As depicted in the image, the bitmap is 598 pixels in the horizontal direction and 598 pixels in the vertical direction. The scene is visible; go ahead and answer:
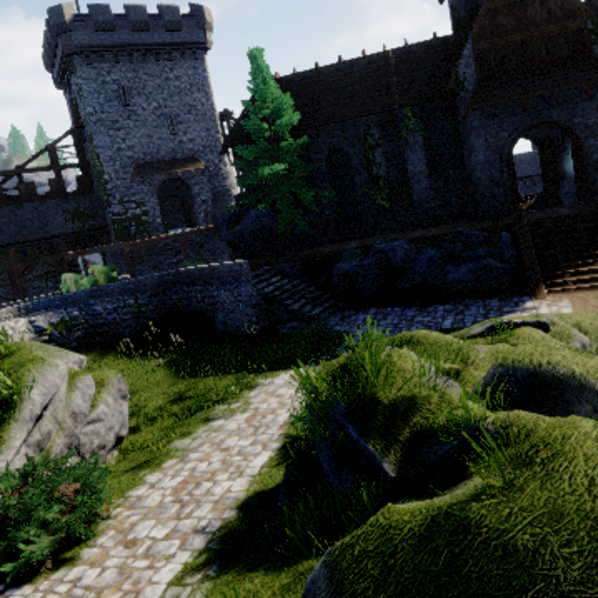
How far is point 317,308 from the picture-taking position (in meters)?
20.0

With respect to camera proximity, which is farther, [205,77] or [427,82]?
[205,77]

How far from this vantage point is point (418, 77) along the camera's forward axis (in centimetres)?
2510

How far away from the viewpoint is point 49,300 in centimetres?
2018

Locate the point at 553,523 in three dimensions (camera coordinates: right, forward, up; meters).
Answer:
(2.04, 4.31, -1.77)

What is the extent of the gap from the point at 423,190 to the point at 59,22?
29.0 meters

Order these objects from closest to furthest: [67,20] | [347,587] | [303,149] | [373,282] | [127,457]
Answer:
[347,587] < [127,457] < [373,282] < [303,149] < [67,20]

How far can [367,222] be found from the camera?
2733 centimetres

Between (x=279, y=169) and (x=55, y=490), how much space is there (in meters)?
17.6

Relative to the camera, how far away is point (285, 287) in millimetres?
20760

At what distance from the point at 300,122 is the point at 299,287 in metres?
10.4

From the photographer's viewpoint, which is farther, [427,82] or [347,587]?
[427,82]

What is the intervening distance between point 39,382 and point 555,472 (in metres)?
8.56

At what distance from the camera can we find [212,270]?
20.7 m

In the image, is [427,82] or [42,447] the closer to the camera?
[42,447]

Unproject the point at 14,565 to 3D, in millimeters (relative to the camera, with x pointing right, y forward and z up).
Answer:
(-3447, 7092, -3192)

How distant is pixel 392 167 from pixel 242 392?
54.9 ft

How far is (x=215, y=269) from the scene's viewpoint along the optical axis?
2060 cm

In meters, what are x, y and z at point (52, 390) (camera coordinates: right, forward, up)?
(-4.35, 9.99, -1.56)

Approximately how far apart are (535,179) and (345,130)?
3855cm

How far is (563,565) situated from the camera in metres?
4.06

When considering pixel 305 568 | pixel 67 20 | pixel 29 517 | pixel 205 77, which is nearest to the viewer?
pixel 305 568

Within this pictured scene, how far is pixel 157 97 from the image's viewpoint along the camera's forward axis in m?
40.7
